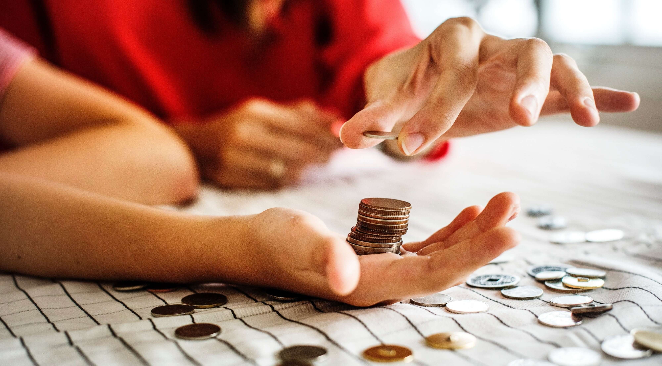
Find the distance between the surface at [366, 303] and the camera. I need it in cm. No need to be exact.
31cm.
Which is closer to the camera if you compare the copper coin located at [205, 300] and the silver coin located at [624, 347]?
The silver coin.
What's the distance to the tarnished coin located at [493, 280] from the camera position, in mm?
367mm.
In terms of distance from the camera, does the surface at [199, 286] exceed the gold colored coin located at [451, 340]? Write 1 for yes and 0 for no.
1
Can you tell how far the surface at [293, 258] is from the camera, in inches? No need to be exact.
12in.
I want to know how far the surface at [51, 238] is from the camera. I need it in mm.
360mm.
